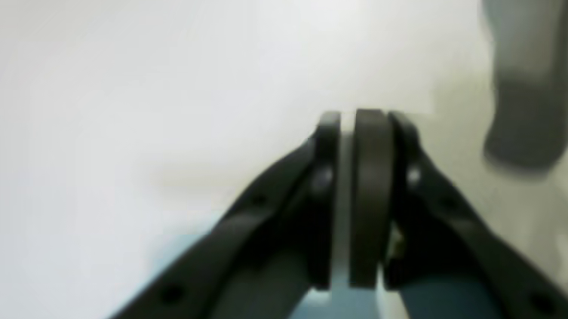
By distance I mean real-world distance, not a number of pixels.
(1) how far is it pixel (493,64) to pixel (454,5)
Tell me briefly.
Solution: Estimated: 0.023 meters.
(2) From pixel (78,150), how far is pixel (133,129)? Tell me briefly.
Solution: The distance is about 0.017 meters.
(3) What's the camera depth reading for pixel (133,129)? Tell me briefly.
Solution: Depth: 0.130 meters.
(4) Please verify whether the lens is less than 0.099 meters from pixel (114,87).
Solution: no
(5) Tell me the distance between the camera and pixel (29,178). Tell me briefly.
Solution: The camera is 0.133 meters from pixel (29,178).
(6) Give me the depth of pixel (78,150). Tell me briefly.
Solution: Around 0.132 meters.
(7) Where along the depth axis is pixel (245,170), counting from the camera? Tell me briefly.
Solution: Roughly 0.130 meters from the viewpoint.
